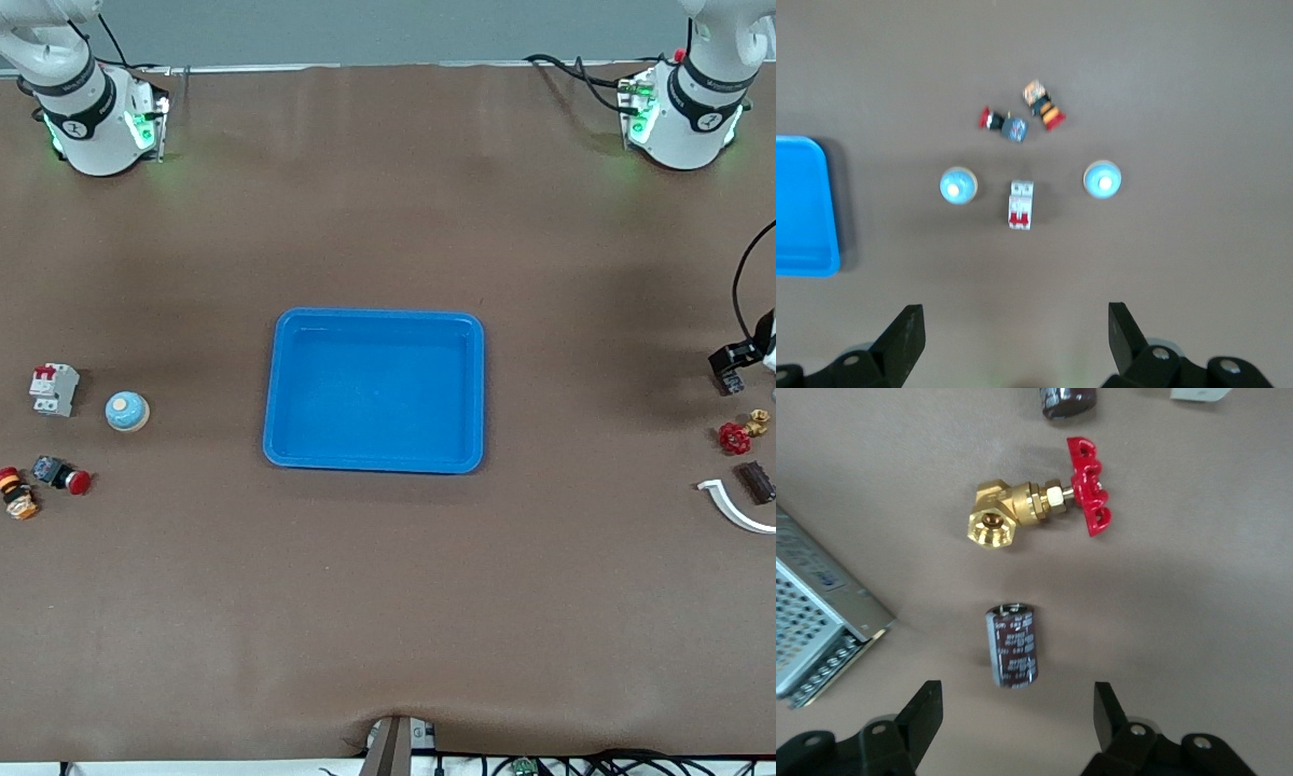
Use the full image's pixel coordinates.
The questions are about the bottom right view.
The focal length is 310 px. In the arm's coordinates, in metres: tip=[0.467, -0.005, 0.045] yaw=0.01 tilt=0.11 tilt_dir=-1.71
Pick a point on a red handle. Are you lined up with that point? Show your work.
Red handle: at (1085, 483)
Spot straight below the gripper: (1020, 677)
Gap right in the picture: about 0.035 m
Gap up in the picture: about 0.111 m
Picture right, in the arm's axes = (cos(yaw), sin(yaw)) = (cos(0.01), sin(0.01)) = (1.000, 0.010)
Picture up, in the arm's axes = (-sin(yaw), cos(yaw)) = (-0.010, 1.000)
Move = gap right * picture right + gap up * picture up = 0.035 * (1.000, 0.010) + 0.111 * (-0.010, 1.000) = (0.034, 0.111) m
Goal = tip + move = (0.467, -0.005) + (0.034, 0.111) = (0.501, 0.106) m
Distance to move = sqrt(0.034^2 + 0.111^2) = 0.116 m
Lined up (within 0.02 m)? 0.116 >= 0.02, so no
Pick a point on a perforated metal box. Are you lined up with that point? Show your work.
Perforated metal box: at (818, 623)
Spot straight below the gripper: (1020, 677)
Gap right in the picture: about -0.115 m
Gap up in the picture: about 0.040 m
Picture right, in the arm's axes = (cos(yaw), sin(yaw)) = (cos(0.01), sin(0.01)) = (1.000, 0.010)
Picture up, in the arm's axes = (-sin(yaw), cos(yaw)) = (-0.010, 1.000)
Move = gap right * picture right + gap up * picture up = -0.115 * (1.000, 0.010) + 0.040 * (-0.010, 1.000) = (-0.115, 0.039) m
Goal = tip + move = (0.467, -0.005) + (-0.115, 0.039) = (0.352, 0.034) m
Distance to move = sqrt((-0.115)^2 + 0.039^2) = 0.121 m
Lined up (within 0.02 m)? 0.121 >= 0.02, so no
